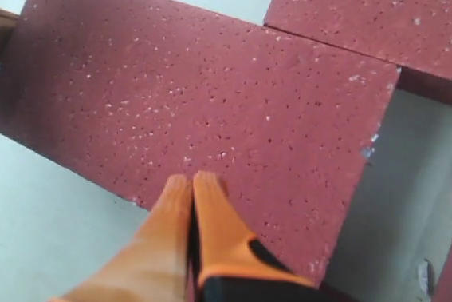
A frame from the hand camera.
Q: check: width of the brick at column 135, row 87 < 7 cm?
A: no
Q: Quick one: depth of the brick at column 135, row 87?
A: 22.5 cm
